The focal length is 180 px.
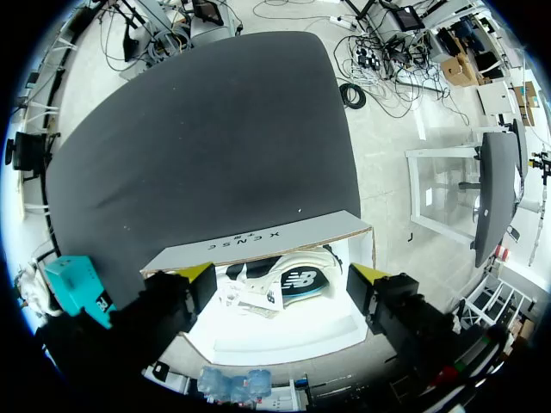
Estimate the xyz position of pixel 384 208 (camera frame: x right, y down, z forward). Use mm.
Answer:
(758, 44, 1157)

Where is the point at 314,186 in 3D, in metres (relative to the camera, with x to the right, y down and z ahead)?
(0.062, -0.029, 0.316)

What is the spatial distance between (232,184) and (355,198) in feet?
0.742

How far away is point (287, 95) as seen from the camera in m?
0.283

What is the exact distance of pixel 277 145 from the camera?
0.300 metres

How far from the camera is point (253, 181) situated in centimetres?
30.9

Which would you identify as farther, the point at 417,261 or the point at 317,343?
the point at 417,261

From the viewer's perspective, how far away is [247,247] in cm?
26.1

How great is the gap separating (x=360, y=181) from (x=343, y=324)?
0.953 m

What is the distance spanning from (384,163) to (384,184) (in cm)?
15.2

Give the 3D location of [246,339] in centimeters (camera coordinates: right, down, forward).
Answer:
(-8.5, 35.5, 36.6)

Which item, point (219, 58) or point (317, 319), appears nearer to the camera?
point (219, 58)

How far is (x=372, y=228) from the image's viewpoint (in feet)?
0.747

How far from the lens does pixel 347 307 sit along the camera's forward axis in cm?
37.2

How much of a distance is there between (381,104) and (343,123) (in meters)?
1.097

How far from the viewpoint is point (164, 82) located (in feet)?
0.848

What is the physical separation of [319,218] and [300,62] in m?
0.303

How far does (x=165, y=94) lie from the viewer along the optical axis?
26.5cm

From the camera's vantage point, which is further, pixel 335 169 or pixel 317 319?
pixel 317 319

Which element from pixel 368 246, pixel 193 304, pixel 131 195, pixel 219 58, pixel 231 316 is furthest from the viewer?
pixel 231 316

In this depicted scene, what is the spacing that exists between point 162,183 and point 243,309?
0.888 feet

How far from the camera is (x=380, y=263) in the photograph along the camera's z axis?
1245 millimetres

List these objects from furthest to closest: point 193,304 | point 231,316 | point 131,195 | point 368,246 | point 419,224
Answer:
point 419,224 → point 231,316 → point 131,195 → point 368,246 → point 193,304
